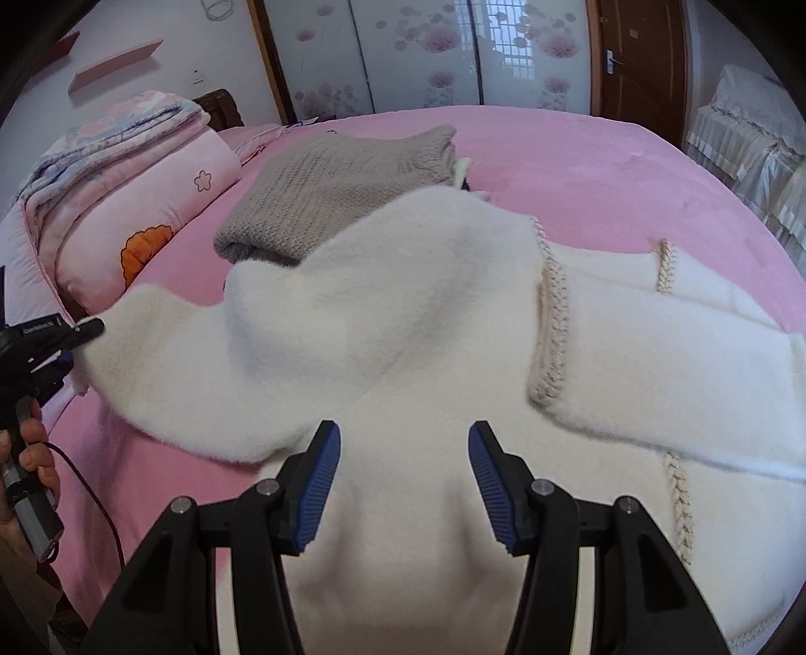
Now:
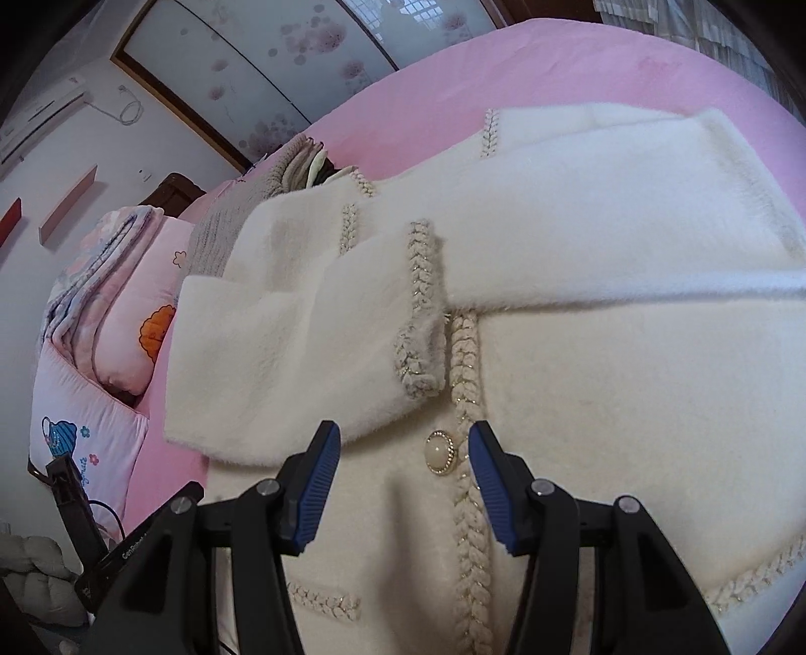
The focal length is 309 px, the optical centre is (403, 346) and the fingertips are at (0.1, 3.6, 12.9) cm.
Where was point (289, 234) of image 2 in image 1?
[472, 249]
